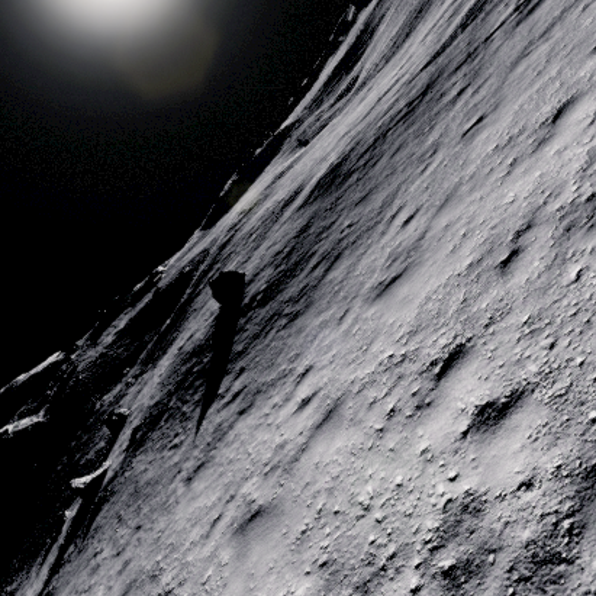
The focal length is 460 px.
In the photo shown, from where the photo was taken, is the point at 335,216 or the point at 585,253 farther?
the point at 335,216

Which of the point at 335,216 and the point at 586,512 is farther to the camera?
the point at 335,216

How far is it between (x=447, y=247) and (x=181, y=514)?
6.95 m

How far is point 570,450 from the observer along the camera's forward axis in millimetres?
3135

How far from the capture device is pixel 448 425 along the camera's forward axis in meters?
4.33

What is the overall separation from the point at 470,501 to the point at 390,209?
808cm

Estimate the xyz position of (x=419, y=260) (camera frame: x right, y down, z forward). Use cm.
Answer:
(193, -63, 747)

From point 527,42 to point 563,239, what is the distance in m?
7.39

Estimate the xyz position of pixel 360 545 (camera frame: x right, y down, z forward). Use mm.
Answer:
(537, 2151, 4279)

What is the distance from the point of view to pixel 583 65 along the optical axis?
669 centimetres

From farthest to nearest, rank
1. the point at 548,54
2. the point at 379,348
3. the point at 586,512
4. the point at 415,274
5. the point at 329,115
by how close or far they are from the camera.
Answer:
1. the point at 329,115
2. the point at 548,54
3. the point at 415,274
4. the point at 379,348
5. the point at 586,512

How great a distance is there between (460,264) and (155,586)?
7021 mm

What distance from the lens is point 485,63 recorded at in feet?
37.3

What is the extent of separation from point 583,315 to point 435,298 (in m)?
2.44

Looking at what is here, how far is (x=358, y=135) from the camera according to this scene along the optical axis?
1963cm

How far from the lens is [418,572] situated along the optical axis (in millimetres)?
3566

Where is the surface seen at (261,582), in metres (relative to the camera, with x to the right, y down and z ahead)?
(-0.40, 3.04, 5.25)

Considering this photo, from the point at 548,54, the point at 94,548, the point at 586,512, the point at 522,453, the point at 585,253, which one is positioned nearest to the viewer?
the point at 586,512

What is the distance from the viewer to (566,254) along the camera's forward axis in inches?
175

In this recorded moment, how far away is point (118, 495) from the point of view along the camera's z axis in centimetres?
1506

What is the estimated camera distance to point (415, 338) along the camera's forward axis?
5.97 m

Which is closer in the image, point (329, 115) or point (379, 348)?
point (379, 348)

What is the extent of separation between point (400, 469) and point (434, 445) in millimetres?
419
